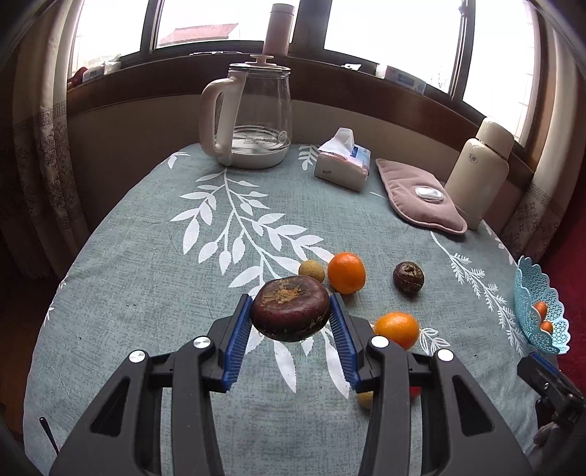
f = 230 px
If a robot cleared objects in order of distance from the camera, nearest first, would the big dark brown fruit at [290, 309] be cleared before the wrinkly dark fruit at [408, 277]? Format: JSON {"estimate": "yes"}
From the camera's view, a person staring at the wrinkly dark fruit at [408, 277] hears 'look at the big dark brown fruit at [290, 309]'. Which way do they turn, right or left? Format: JSON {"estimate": "left"}
After rotating the image a quarter turn to the right, would the big dark brown fruit at [290, 309] sit above or below the wrinkly dark fruit at [408, 277]? Format: JSON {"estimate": "above"}
Under the rule 'ignore the wrinkly dark fruit at [408, 277] unless it is the farther of it and the big dark brown fruit at [290, 309] from the lens', is the wrinkly dark fruit at [408, 277] ignored? Format: JSON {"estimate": "no"}
